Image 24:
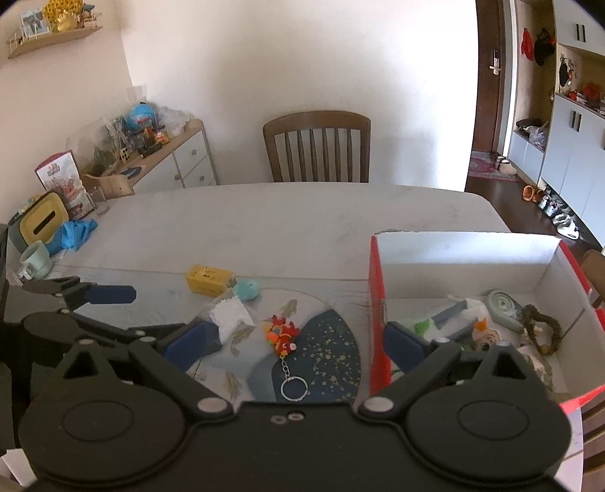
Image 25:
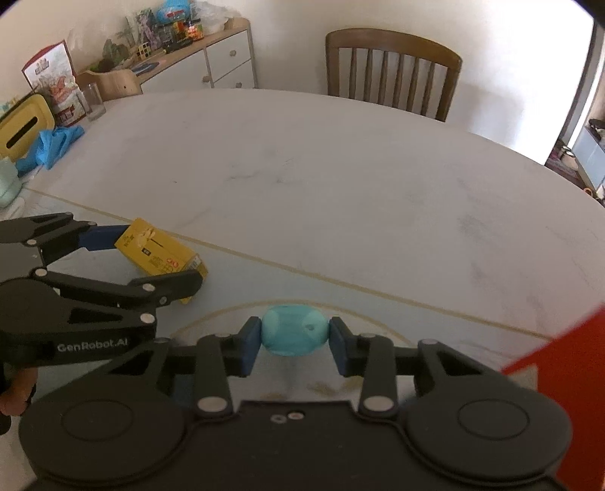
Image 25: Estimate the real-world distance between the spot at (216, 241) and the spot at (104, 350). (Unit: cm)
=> Looks like 15.0 cm.
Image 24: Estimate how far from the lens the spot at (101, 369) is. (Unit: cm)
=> Approximately 6.0 cm.
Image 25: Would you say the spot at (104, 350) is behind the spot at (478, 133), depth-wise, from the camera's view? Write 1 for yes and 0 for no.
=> 0
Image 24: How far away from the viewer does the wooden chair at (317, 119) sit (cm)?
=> Its depth is about 107.0 cm.
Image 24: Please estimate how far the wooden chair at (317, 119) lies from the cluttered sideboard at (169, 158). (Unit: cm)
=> roughly 61.6 cm
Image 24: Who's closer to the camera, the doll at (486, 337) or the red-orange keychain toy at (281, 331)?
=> I'd say the doll.
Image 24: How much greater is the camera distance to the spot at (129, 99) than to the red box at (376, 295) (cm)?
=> Close to 79.2 cm.
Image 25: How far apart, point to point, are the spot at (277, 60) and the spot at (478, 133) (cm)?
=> The distance is about 85.0 cm.
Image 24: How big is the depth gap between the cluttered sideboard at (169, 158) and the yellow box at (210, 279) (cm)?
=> 57.8 cm farther.
